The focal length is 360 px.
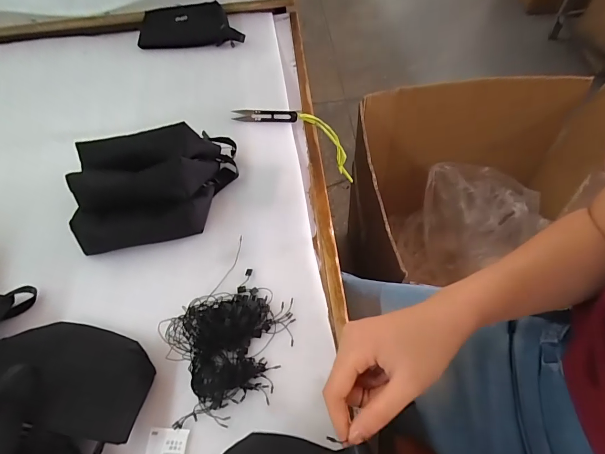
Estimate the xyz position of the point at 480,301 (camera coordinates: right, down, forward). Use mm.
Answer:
(145, 61, 296)

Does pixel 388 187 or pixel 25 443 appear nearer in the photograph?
pixel 25 443

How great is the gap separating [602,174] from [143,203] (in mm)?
959

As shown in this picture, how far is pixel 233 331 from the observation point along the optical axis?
0.385m

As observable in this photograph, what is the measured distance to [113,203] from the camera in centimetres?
45.8

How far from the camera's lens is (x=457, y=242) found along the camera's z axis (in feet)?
3.743

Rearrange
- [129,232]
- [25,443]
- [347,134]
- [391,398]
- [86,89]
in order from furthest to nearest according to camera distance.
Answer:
[347,134]
[86,89]
[129,232]
[25,443]
[391,398]

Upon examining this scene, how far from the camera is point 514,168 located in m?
1.149

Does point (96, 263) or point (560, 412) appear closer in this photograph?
point (560, 412)

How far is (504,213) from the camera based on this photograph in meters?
0.976

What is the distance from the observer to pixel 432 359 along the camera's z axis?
26.1 centimetres

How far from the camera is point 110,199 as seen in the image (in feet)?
1.507

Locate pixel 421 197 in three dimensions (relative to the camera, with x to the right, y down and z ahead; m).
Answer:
(0.381, -0.096, 1.158)

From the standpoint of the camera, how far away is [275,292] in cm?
42.7

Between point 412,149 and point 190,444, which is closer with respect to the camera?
point 190,444

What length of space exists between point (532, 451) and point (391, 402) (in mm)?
206

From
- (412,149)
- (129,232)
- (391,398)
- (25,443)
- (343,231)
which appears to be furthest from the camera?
(343,231)

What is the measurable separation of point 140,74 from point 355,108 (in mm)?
1037

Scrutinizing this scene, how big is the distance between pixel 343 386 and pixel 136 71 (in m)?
0.700

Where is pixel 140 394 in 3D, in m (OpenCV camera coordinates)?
(-0.162, 0.167, 0.361)

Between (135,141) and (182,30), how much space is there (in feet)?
1.178

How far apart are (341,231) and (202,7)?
83.6 cm

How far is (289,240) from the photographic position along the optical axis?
0.469 metres
